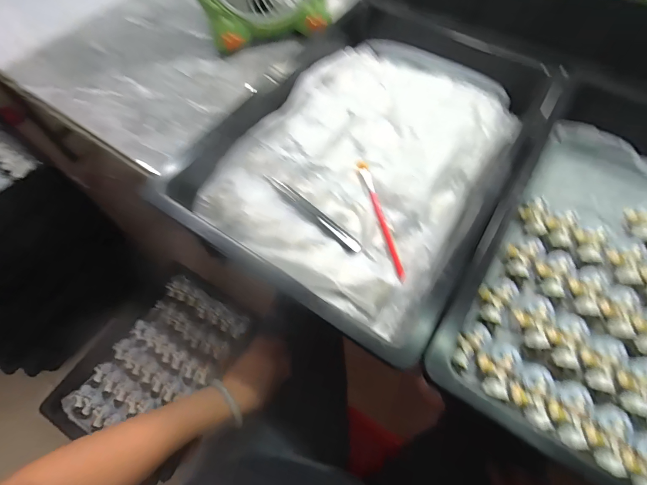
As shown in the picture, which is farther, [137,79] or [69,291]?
[69,291]

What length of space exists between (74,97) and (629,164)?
0.793 meters

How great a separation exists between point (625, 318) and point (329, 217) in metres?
0.325

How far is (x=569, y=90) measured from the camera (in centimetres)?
43.4

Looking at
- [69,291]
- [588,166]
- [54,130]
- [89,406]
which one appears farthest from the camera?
[54,130]

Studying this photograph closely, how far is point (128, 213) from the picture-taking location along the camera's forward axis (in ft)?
3.603

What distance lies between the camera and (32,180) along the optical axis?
2.317ft

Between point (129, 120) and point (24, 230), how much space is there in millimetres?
480

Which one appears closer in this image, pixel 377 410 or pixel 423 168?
pixel 423 168

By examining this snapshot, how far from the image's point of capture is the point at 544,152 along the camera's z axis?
1.620ft

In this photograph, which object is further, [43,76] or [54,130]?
[54,130]

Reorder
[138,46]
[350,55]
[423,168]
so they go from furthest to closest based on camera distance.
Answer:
[138,46]
[350,55]
[423,168]

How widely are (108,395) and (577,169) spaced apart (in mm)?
1061

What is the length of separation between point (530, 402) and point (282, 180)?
1.143 ft

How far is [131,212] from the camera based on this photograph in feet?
3.583

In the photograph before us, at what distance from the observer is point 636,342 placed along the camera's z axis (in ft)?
1.200

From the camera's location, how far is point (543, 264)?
0.390m

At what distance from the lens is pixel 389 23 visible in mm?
597

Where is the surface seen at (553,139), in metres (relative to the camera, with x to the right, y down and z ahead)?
(0.319, -0.143, 0.490)

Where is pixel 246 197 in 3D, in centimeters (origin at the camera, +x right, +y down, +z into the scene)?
(-9.3, -5.5, 41.8)

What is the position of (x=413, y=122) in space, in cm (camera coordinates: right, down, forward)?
(12.1, -16.2, 47.3)

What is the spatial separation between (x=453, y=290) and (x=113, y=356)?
35.18 inches

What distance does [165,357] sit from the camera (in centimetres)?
88.4
